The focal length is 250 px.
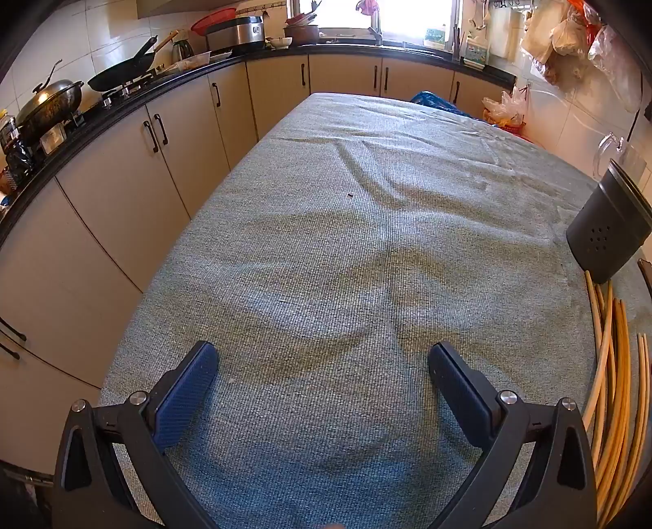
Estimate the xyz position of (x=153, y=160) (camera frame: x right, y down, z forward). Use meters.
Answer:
(-0.592, -0.383, 0.656)

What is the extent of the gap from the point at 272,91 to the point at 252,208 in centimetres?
136.7

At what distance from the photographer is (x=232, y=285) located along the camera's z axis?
12.7cm

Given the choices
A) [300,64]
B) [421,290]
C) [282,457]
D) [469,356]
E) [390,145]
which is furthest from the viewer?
[300,64]

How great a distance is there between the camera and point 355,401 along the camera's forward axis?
9.3 cm

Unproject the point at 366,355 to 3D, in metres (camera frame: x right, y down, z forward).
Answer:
(0.019, 0.037, 0.106)

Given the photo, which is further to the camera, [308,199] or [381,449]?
[308,199]

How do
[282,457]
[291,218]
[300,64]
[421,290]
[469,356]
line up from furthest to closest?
[300,64] > [291,218] > [421,290] > [469,356] > [282,457]

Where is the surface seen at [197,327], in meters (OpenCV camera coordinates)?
(-0.063, 0.028, 0.112)

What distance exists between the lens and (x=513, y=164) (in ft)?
0.758

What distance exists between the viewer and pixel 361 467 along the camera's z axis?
0.248 feet

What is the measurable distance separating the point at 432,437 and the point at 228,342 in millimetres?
101

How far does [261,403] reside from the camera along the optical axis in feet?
0.301

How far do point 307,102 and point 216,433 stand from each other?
0.413m

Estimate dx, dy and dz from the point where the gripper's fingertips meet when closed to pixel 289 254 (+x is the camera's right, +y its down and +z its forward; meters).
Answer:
(-0.019, -0.044, 0.009)

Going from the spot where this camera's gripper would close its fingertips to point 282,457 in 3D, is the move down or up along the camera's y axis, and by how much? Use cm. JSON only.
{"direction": "down", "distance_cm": 3.9}

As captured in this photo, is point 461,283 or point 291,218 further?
point 291,218

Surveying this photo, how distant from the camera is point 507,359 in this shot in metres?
0.099

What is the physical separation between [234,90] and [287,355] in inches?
54.29

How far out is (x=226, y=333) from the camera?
11.1cm

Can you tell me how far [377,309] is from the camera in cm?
11.9

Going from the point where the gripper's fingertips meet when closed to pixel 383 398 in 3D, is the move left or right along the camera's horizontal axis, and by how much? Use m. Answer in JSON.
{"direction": "right", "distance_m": 0.025}

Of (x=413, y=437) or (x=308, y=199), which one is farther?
(x=308, y=199)

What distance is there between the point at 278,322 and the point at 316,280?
2.9 cm

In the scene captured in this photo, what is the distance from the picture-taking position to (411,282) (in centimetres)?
12.8

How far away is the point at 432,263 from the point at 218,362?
0.408 feet

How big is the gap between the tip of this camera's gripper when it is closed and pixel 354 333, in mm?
24
